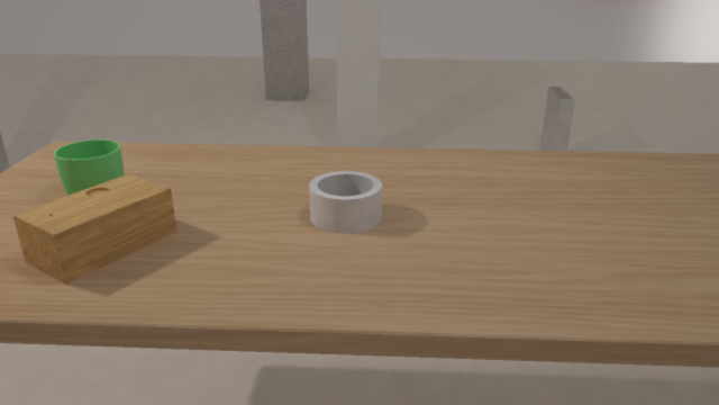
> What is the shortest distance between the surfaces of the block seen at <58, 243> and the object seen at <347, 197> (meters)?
0.174 metres
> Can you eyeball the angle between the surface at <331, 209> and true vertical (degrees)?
0 deg
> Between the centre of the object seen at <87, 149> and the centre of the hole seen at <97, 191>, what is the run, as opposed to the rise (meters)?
0.147 metres
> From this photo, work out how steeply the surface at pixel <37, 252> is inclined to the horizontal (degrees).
90 deg
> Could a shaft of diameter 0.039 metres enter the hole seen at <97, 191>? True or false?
false
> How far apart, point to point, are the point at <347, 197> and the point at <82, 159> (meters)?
0.372 metres
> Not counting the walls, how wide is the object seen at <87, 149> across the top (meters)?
0.083 metres
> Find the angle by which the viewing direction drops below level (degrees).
25 deg
